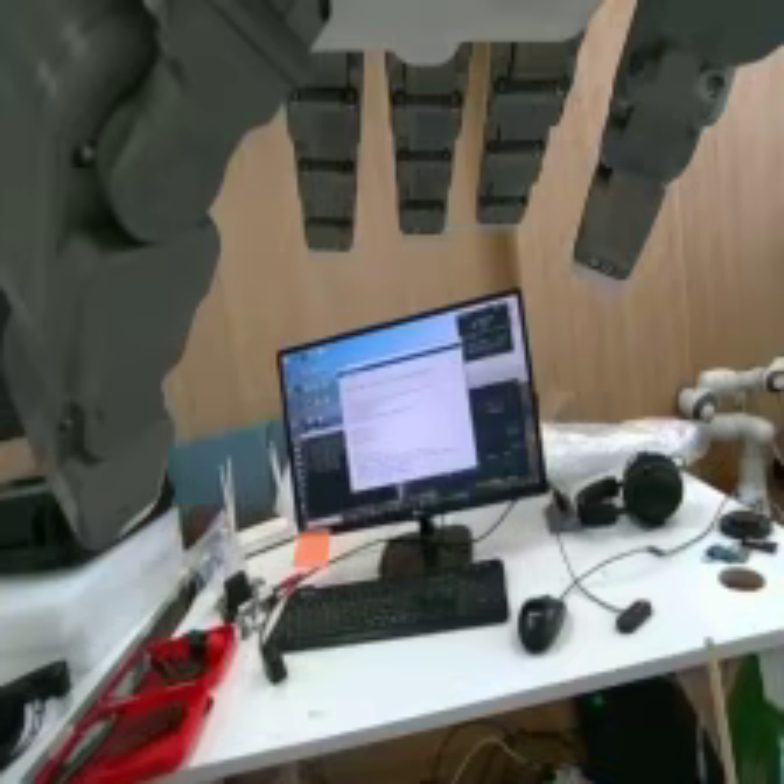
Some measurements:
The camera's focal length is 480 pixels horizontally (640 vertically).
Query: Facing the same way as the lens, would the mouse at (540, 621) be off to your left or right?
Result: right
Query: If the mouse at (540, 621) were knocked directly away from the monitor at (421, 418), would it slide toward the left or right edge of the picture?
Result: right
